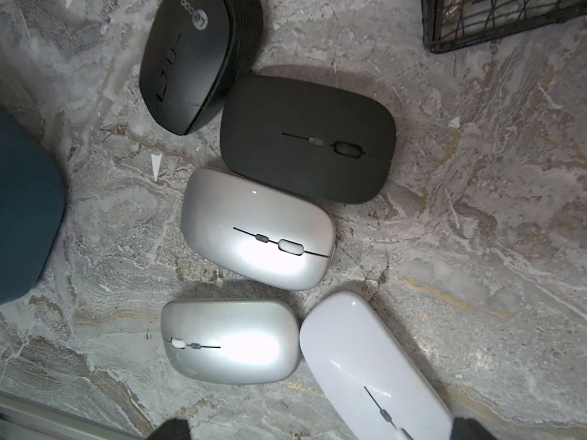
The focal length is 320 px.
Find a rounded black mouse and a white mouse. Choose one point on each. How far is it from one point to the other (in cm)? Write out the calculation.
Rounded black mouse: pixel (199, 51), depth ≈ 18.4 cm
White mouse: pixel (371, 377), depth ≈ 19.7 cm
Difference in the image plane ≈ 20.6 cm
Depth difference = 19.7 - 18.4 = 1.3 cm
Total distance = √(difference in the image plane² + depth difference²) = √(20.6² + 1.3²) = 20.6 cm
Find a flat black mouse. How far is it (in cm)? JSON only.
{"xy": [307, 138], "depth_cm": 18.4}
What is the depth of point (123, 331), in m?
0.271
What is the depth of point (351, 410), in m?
0.203
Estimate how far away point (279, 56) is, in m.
0.201
